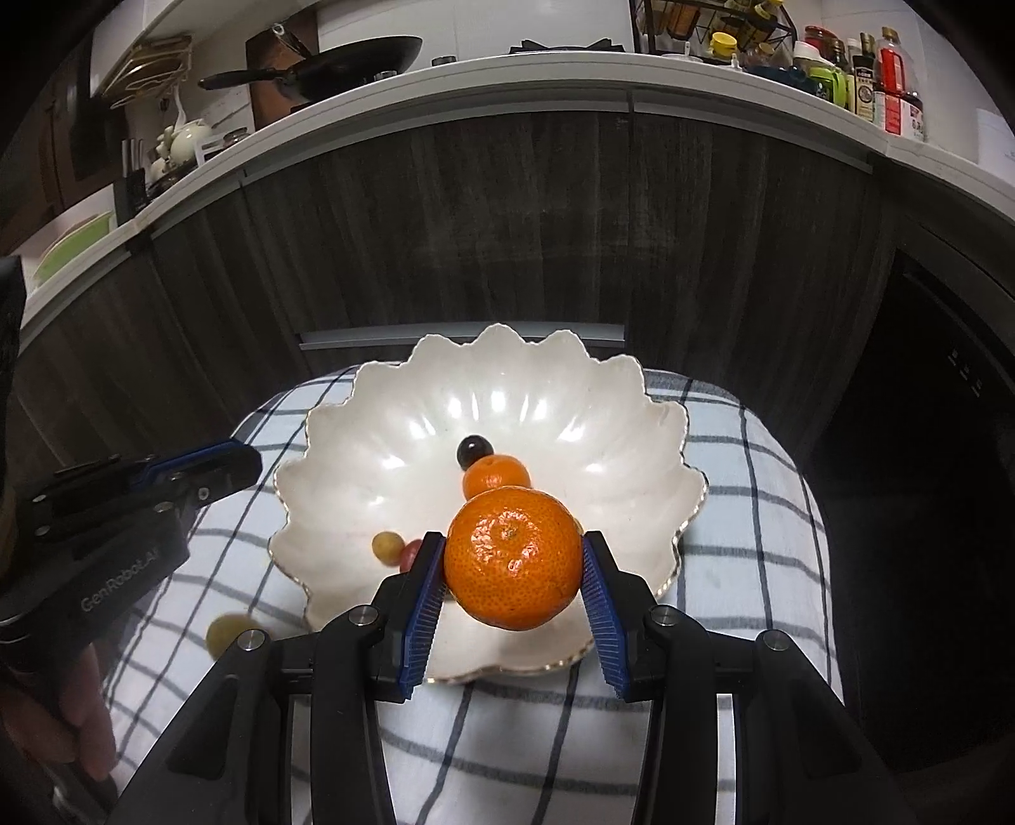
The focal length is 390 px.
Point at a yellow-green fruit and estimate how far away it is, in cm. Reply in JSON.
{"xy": [389, 545], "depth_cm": 24.8}
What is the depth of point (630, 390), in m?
0.286
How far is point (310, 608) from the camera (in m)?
0.179
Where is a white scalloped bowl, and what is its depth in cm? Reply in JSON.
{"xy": [604, 448], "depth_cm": 29.8}
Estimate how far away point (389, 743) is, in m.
0.172
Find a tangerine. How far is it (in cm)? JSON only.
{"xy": [512, 548], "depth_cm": 10.2}
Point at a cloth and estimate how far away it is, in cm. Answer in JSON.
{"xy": [498, 749], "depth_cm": 16.9}
